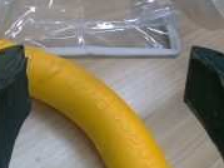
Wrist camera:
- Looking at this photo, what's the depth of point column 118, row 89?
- 27.1 cm
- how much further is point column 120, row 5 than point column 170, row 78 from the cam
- 4.6 cm
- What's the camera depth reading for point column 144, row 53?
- 30.5 cm
